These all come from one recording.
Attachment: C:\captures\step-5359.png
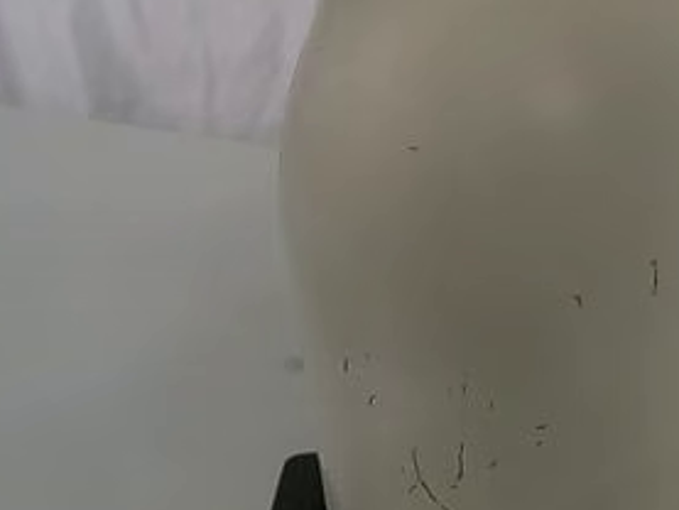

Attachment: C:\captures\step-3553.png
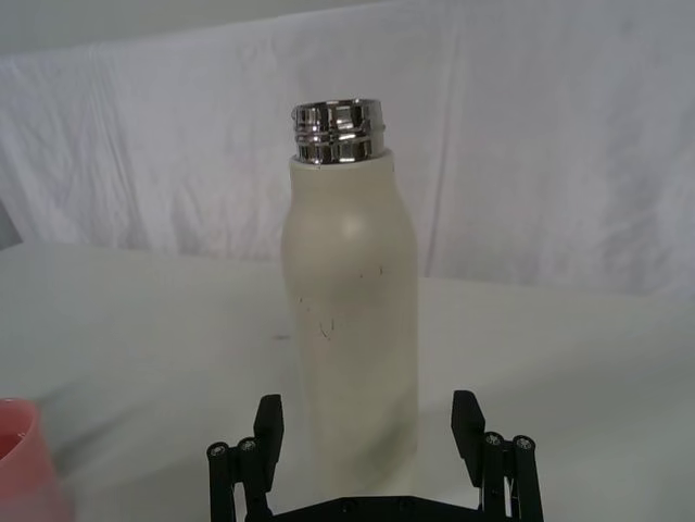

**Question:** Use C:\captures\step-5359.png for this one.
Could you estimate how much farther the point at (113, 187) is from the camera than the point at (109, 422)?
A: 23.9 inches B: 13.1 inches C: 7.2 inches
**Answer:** C

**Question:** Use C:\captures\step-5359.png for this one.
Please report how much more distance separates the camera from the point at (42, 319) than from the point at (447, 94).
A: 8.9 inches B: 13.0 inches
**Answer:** B

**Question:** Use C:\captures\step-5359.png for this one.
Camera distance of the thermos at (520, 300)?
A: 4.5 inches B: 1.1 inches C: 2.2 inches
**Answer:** A

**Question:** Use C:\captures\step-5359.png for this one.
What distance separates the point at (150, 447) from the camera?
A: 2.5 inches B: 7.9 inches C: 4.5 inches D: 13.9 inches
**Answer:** D

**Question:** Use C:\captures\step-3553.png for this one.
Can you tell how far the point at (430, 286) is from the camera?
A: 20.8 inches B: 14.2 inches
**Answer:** A

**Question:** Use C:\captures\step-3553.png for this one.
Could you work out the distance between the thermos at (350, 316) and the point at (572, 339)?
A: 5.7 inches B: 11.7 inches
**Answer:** B

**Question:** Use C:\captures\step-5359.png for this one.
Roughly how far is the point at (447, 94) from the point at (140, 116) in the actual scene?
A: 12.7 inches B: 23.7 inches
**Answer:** B

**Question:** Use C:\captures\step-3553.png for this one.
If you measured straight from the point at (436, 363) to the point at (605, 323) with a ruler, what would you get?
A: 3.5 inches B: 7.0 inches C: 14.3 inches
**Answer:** B

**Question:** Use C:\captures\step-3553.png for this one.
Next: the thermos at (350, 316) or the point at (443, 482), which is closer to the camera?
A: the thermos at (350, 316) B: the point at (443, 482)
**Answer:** A

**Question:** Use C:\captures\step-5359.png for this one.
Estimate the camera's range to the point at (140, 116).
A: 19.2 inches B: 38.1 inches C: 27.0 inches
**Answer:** C

